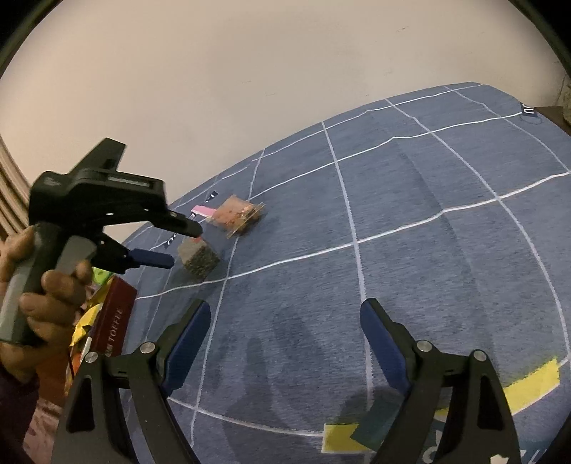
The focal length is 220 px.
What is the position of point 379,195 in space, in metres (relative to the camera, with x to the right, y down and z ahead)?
(0.079, -0.039, 0.169)

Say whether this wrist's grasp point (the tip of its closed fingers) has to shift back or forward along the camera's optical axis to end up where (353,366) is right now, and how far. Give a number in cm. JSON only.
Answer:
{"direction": "back", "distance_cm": 2.9}

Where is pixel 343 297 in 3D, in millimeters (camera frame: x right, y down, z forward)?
(37, 34, 131)

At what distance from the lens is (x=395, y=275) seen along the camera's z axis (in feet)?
0.397

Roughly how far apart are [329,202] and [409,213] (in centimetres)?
7.7

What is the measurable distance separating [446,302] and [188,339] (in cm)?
12.9

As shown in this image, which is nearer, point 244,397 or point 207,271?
point 244,397

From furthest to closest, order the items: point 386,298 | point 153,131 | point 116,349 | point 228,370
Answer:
point 153,131
point 116,349
point 228,370
point 386,298

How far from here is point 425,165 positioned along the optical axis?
0.530ft

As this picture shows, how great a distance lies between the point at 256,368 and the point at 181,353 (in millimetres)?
70

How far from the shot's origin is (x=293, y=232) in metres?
0.197

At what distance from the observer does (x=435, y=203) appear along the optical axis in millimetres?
133

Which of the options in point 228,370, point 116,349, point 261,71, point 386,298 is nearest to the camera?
point 386,298

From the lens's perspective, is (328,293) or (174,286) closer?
(328,293)

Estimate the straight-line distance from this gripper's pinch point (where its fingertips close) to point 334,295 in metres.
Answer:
0.032

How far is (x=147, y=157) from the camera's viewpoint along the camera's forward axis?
0.437m

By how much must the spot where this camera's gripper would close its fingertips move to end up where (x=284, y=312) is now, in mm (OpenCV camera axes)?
(-1, 11, 17)

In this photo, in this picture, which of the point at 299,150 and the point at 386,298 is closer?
the point at 386,298

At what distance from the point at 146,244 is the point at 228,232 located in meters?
0.317

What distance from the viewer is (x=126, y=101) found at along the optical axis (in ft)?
1.052

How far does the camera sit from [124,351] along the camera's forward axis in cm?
22.4

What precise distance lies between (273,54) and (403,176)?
305mm

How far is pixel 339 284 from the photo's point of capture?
5.45 inches

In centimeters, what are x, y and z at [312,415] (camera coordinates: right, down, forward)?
(1.5, 9.3, 9.0)

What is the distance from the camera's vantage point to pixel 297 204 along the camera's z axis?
221 millimetres

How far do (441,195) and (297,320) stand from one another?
142 millimetres

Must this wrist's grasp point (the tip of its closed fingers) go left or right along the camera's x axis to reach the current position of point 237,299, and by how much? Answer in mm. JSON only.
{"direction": "left", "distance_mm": 41}
